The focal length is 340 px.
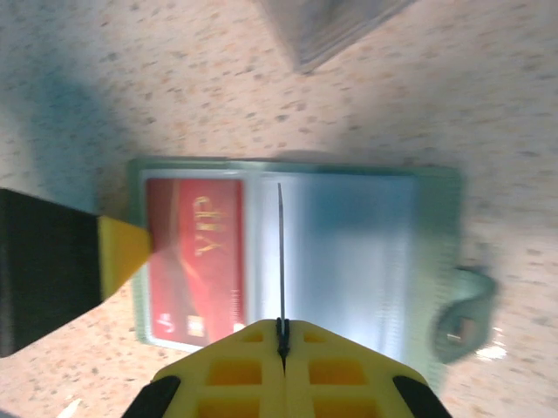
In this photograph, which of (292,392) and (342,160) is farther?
(342,160)

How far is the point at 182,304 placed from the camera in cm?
17.7

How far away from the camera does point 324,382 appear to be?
73mm

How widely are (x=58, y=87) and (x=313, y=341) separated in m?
0.198

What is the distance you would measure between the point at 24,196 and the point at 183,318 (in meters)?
0.094

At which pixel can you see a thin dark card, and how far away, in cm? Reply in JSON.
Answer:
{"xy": [280, 252], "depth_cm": 15.7}

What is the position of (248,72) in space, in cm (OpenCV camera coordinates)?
(-1.4, -6.3, 15.3)

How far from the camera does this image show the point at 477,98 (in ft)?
0.415

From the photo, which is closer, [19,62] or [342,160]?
[342,160]

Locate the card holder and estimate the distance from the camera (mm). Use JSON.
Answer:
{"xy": [434, 218], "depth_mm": 138}

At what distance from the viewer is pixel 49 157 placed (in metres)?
0.200

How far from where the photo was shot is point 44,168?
7.98 inches

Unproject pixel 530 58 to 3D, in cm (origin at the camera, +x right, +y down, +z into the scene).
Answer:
(8.8, -5.4, 11.9)

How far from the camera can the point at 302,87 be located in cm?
14.6

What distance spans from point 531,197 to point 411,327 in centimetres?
7.0

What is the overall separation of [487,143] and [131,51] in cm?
16.8

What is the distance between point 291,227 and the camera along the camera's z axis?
0.154 metres

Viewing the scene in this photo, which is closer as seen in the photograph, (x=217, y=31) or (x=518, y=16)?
(x=518, y=16)

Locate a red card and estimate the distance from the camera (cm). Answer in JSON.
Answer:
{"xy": [194, 252], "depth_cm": 16.9}

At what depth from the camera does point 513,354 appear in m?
0.138
